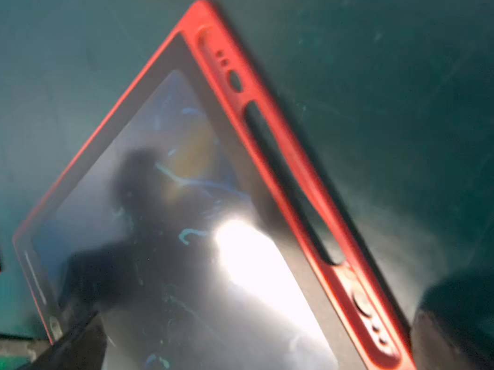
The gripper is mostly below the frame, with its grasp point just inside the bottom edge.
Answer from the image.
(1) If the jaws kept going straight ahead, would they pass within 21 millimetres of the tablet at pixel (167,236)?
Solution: No.
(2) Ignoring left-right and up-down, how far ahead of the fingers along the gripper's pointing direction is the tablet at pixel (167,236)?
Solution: 5.4 centimetres.
